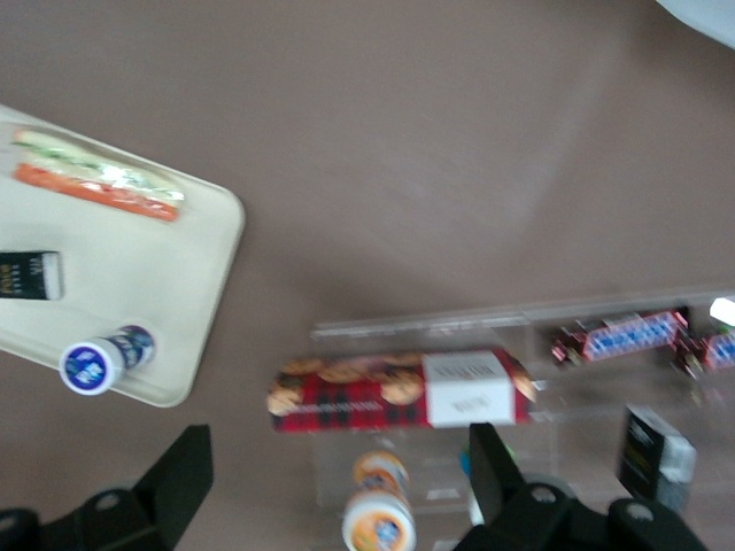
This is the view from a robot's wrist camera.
* **3D dist the spot at (164, 77) to the spot at (480, 88):** 34 cm
* **depth to the spot at (300, 388):** 41 cm
* **the spot at (300, 388) / the spot at (461, 246) distance:** 23 cm
* **sensor-to-spot at (595, 400) distance:** 50 cm
* **the spot at (595, 400) → the spot at (24, 273) length:** 65 cm
* **the spot at (461, 246) depth value:** 49 cm
* **range to the spot at (480, 88):** 47 cm
